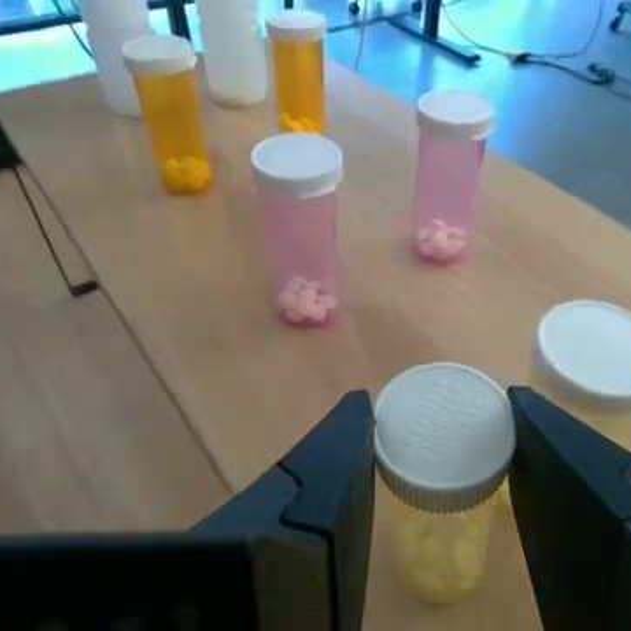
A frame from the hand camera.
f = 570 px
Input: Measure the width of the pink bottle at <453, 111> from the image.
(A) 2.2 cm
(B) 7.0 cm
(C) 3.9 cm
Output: A
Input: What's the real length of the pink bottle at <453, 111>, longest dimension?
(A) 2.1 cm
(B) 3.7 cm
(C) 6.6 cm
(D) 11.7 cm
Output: C
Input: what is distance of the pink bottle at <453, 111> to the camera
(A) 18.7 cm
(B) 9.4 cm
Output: A
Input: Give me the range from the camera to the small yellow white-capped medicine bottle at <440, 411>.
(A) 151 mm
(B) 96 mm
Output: B
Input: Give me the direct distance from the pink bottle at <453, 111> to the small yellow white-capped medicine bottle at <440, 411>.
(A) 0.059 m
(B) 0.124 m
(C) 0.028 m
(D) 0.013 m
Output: B
